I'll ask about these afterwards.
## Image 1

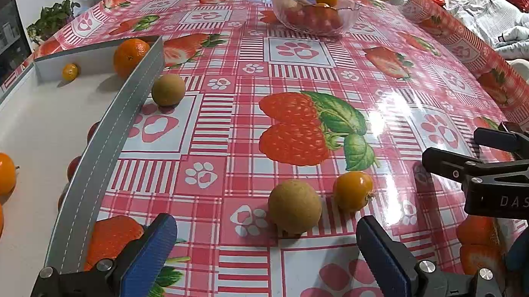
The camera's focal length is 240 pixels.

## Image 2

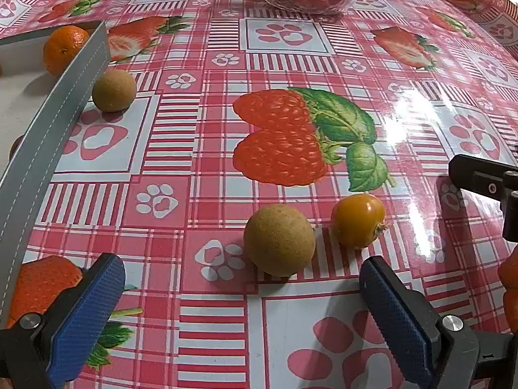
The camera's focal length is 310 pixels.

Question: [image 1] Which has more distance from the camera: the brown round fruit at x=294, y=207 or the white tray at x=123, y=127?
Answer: The white tray is the farther one.

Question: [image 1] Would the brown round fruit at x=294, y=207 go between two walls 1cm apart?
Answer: Nope

